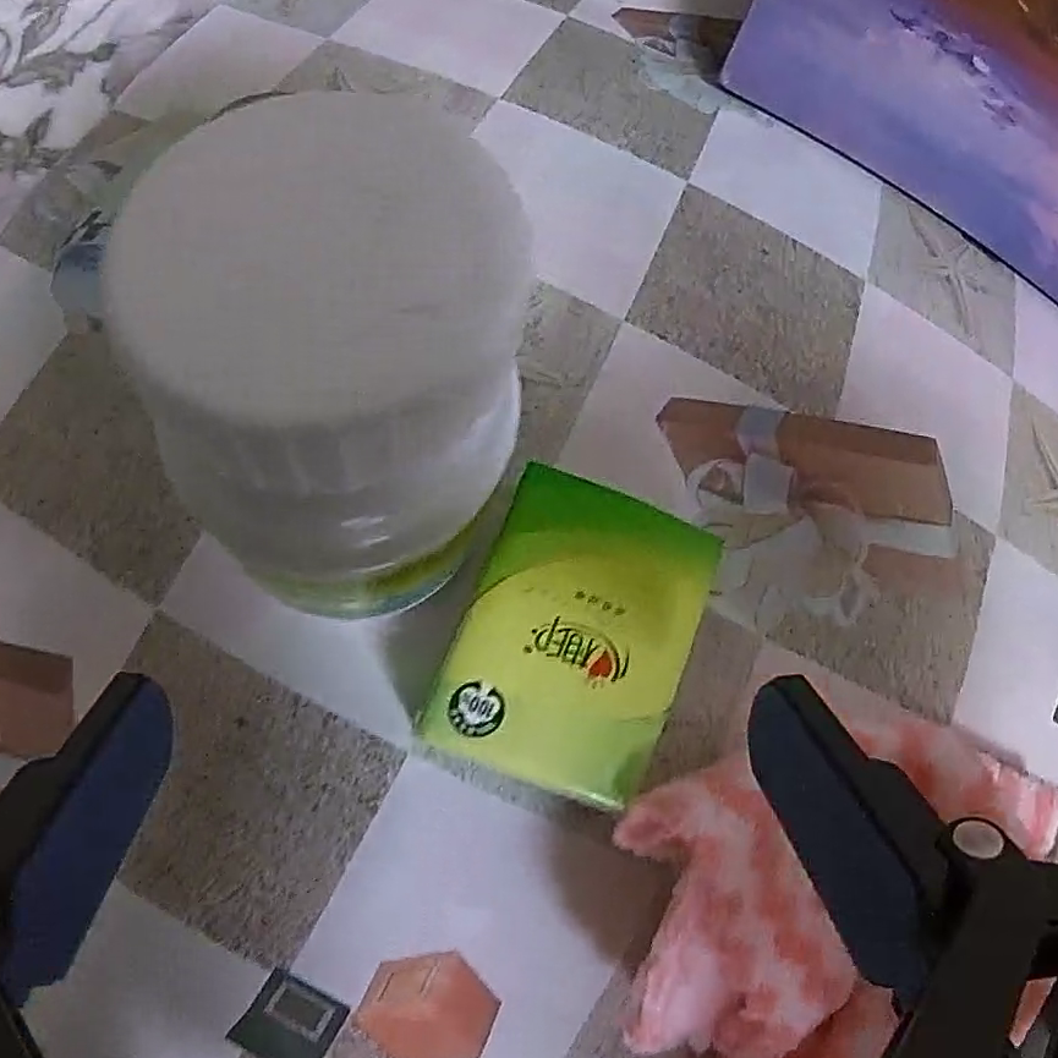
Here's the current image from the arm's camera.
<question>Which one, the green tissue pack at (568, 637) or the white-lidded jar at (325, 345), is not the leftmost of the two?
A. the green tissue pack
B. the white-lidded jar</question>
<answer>A</answer>
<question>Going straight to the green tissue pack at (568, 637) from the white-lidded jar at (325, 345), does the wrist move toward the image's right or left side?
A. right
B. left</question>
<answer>A</answer>
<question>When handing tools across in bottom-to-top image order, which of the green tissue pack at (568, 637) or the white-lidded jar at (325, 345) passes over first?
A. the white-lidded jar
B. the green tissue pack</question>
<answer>B</answer>
